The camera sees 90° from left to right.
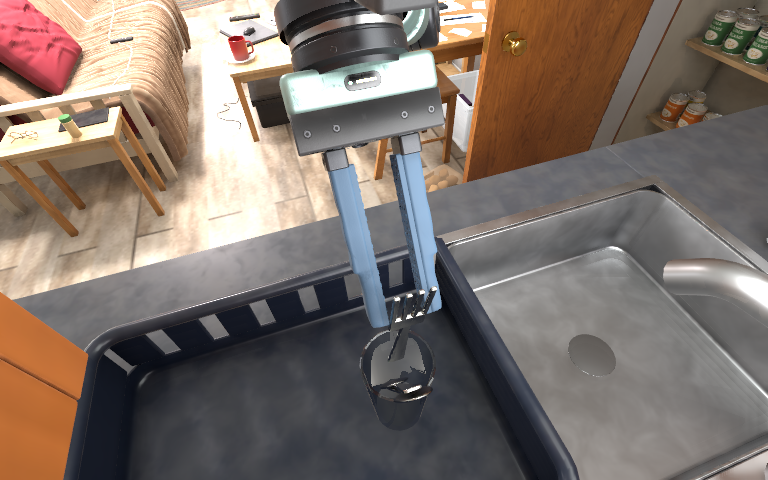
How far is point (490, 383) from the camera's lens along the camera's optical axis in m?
0.44

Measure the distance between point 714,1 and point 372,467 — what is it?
2124mm

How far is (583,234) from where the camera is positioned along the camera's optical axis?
2.533 ft

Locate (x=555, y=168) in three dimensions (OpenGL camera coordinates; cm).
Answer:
(34.8, 14.5, -77.9)

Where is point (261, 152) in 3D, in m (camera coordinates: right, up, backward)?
(-0.764, 0.546, -2.393)

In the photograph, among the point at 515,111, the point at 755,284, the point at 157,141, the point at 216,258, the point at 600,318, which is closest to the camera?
the point at 755,284

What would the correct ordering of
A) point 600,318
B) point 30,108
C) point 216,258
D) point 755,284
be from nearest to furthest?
point 755,284 < point 216,258 < point 600,318 < point 30,108

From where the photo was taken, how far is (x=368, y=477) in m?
0.41

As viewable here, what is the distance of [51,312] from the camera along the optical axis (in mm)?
594

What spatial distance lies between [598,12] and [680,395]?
3.855 feet

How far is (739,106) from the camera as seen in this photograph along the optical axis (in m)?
1.77

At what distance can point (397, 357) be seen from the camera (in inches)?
13.50

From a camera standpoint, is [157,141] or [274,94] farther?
[274,94]

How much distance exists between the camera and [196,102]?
2839mm

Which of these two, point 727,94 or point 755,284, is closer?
point 755,284

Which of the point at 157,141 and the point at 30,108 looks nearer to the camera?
the point at 30,108

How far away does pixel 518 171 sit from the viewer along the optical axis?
77.7cm

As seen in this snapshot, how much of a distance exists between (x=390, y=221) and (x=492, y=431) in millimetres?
379

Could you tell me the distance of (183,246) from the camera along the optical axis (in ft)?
6.21

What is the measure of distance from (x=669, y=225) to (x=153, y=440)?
886 mm

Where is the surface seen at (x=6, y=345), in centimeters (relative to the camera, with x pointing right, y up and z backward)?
(-11.4, -3.2, -11.6)

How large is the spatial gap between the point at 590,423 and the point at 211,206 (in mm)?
1995

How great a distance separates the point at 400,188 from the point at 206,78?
3.45m
